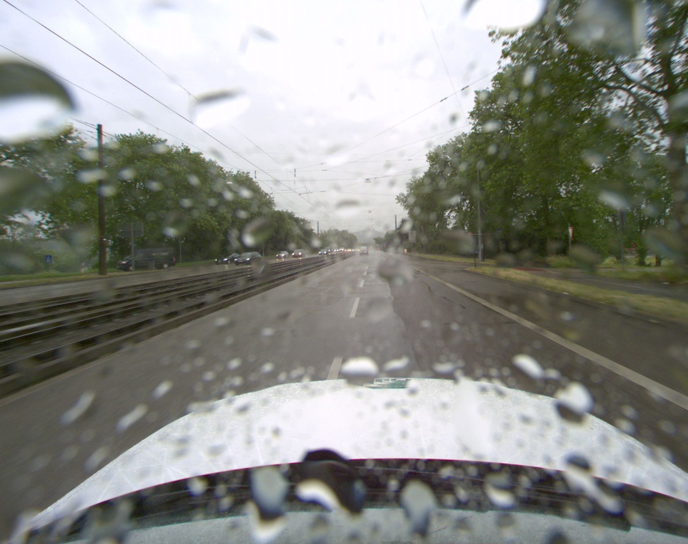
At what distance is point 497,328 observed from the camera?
6339mm

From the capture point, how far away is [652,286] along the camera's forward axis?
412 inches

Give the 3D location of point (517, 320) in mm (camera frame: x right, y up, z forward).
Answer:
(3466, -958, 6763)

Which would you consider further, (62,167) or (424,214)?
(424,214)

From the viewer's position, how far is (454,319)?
7109 millimetres

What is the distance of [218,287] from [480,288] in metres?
10.6

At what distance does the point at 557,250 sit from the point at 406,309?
35.0 meters

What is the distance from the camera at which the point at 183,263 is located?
159 feet

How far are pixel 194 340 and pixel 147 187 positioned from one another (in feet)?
166

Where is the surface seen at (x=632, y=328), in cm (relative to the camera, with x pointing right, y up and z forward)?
(513, -99, 585)

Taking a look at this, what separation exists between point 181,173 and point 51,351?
44623 millimetres

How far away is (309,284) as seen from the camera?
14.7m

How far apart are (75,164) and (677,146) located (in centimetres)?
3266

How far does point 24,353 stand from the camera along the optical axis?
6.53 metres

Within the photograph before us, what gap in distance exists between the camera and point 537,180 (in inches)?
664

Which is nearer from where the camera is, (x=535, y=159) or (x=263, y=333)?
(x=263, y=333)

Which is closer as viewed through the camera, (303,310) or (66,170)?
(303,310)

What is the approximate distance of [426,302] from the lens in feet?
31.3

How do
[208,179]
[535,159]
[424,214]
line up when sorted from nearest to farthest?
[535,159]
[208,179]
[424,214]

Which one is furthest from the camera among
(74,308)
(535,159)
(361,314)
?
(535,159)

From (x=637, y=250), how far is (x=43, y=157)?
7644cm

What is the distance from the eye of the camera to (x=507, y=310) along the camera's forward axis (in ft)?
26.1

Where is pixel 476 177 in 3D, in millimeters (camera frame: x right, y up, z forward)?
(14270, 9967, 35590)
